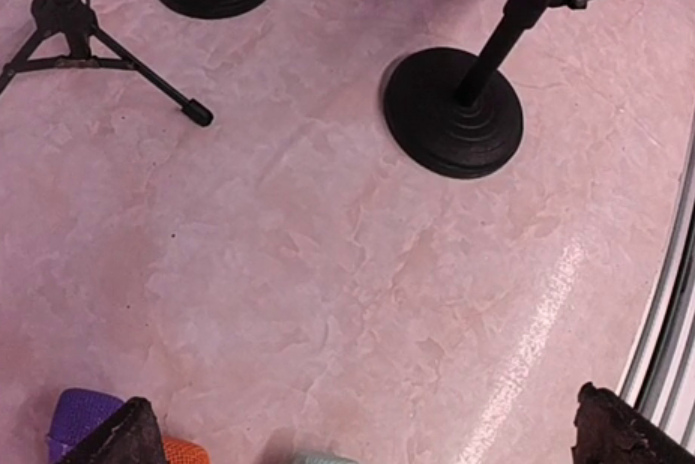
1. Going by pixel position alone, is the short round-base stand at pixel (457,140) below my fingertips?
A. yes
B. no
B
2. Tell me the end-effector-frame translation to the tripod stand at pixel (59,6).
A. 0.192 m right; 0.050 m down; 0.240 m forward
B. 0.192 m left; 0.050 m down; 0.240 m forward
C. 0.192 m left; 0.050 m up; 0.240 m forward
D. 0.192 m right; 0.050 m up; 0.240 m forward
C
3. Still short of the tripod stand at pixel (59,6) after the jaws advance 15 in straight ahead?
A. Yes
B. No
B
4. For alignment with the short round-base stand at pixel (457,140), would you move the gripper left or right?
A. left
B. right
B
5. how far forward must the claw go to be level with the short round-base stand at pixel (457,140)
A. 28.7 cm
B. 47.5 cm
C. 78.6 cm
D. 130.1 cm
A
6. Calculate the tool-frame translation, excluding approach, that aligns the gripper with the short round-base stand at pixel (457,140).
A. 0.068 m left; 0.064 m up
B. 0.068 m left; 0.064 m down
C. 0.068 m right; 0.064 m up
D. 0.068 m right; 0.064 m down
D
